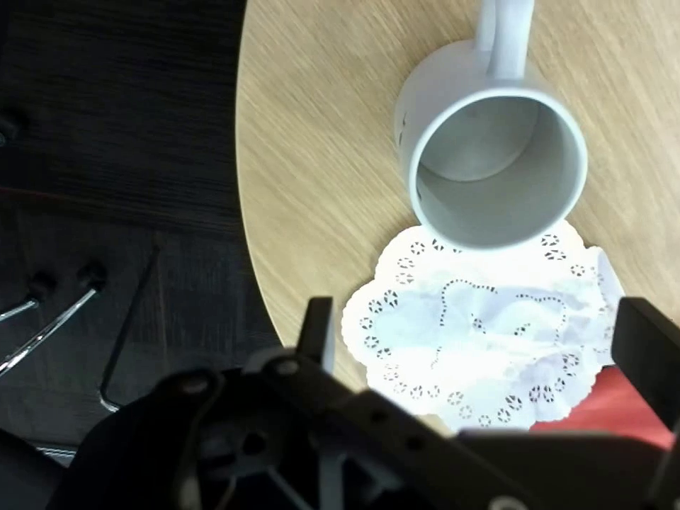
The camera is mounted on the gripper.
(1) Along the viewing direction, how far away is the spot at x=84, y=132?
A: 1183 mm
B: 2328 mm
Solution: A: 1183 mm
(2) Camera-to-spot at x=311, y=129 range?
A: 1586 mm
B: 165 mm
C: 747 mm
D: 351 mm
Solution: D: 351 mm
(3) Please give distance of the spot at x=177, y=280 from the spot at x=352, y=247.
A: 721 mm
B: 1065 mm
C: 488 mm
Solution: B: 1065 mm
